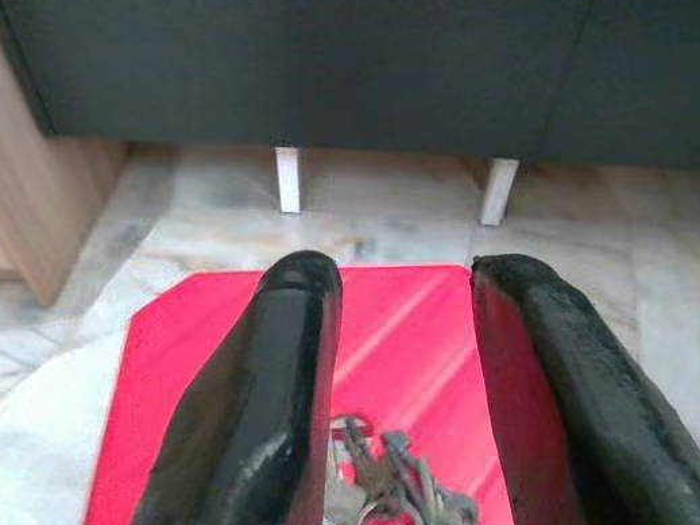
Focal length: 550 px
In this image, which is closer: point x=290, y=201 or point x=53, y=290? point x=53, y=290
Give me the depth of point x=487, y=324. 8.7 cm
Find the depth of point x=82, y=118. 85.0 cm
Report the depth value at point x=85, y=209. 100.9 cm
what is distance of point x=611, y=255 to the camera 104.0 cm
